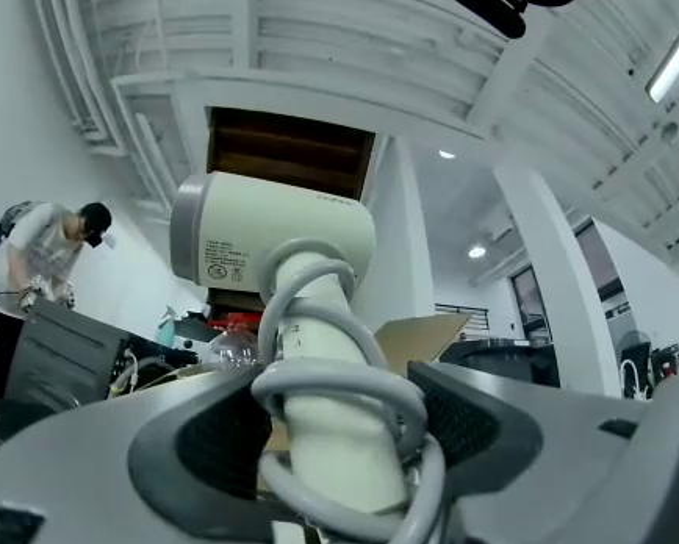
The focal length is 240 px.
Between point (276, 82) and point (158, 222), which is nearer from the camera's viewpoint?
point (276, 82)

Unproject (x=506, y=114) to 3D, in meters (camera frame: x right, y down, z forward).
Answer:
(1.292, -1.183, 1.355)

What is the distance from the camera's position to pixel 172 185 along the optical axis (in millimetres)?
1924

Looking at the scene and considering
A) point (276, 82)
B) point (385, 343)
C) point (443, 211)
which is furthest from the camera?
point (443, 211)

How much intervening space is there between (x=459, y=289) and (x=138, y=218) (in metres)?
6.429

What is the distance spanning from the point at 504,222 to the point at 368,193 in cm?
424.1

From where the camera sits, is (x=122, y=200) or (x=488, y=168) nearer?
(x=488, y=168)

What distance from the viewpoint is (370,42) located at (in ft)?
3.539

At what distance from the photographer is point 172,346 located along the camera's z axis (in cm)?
97.7

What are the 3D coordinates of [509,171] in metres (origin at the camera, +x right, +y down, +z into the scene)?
(1.236, -0.710, 1.397)

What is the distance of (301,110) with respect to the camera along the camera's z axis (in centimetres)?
132.7

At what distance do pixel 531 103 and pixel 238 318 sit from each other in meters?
2.322

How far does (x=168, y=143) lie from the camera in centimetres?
161.4

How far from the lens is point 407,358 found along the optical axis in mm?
640

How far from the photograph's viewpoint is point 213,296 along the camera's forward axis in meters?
2.319

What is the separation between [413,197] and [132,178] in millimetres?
2739

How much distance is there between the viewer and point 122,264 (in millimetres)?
2149

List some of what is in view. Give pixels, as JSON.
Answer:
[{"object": "grey cord", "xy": [357, 390]}]
